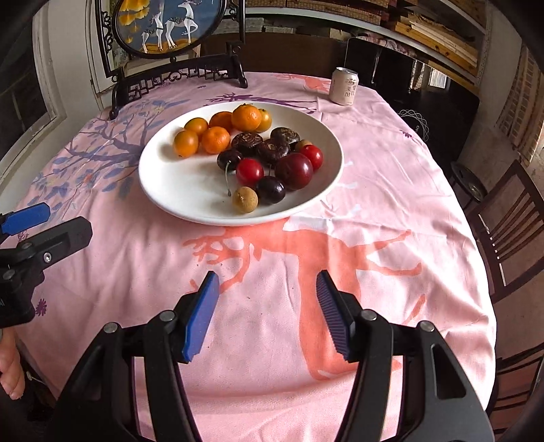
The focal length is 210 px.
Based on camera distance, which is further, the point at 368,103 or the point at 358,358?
the point at 368,103

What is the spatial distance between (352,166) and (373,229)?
0.105 metres

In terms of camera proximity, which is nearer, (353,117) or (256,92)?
(353,117)

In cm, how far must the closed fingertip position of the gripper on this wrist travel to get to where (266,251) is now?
6.1

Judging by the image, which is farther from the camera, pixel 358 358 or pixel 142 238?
pixel 142 238

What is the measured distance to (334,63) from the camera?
85.6 cm

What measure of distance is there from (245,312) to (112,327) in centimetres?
11.0

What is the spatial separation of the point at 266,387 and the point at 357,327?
100 millimetres

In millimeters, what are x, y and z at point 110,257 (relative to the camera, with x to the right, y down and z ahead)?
(-168, 38, 172)

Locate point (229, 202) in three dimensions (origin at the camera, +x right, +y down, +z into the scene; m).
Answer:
(-0.041, -0.020, 0.213)

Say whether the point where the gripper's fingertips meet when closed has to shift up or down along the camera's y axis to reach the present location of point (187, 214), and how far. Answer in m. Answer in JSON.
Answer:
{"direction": "up", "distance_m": 0.043}

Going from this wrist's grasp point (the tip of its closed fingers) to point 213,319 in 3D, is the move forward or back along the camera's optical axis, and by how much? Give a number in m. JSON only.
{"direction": "forward", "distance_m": 0.022}

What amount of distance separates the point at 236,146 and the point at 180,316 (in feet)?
0.722

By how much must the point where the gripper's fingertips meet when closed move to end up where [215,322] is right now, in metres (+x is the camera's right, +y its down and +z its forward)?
(-0.044, 0.044, 0.020)

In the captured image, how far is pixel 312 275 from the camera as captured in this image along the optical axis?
0.176 meters

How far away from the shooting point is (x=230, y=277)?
0.174 m

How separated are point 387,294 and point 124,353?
0.198m

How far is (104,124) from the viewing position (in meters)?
0.379

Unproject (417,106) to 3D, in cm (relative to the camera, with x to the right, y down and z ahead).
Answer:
(160.1, -124.0, 157.3)

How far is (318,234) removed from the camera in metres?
0.201

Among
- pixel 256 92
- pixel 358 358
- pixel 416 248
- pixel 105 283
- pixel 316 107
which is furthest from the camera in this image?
pixel 256 92

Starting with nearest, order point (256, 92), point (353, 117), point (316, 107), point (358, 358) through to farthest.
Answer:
1. point (358, 358)
2. point (353, 117)
3. point (316, 107)
4. point (256, 92)

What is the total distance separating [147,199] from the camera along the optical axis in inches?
8.69

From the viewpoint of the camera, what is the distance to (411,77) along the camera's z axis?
1.552 metres

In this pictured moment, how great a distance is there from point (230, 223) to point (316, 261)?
84mm

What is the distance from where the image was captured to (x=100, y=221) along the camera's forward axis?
0.197m
